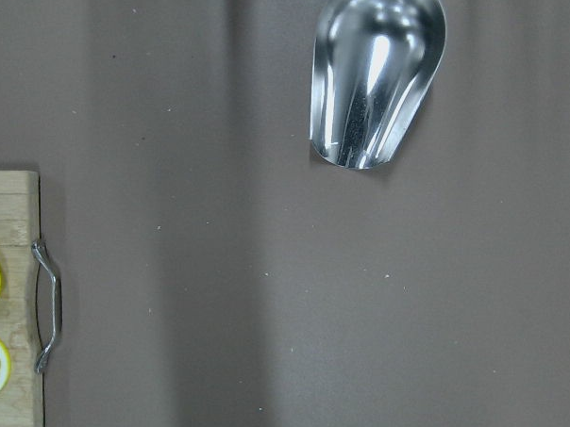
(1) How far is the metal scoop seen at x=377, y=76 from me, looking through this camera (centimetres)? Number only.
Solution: 34.2
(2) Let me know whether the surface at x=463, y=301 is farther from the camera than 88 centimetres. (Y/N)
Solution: N
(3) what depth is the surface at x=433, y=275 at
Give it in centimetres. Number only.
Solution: 37.0
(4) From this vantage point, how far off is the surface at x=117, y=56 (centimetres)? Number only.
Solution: 38.2
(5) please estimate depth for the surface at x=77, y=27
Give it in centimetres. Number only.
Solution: 38.4
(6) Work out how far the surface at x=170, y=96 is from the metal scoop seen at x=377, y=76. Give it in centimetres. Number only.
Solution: 17.6
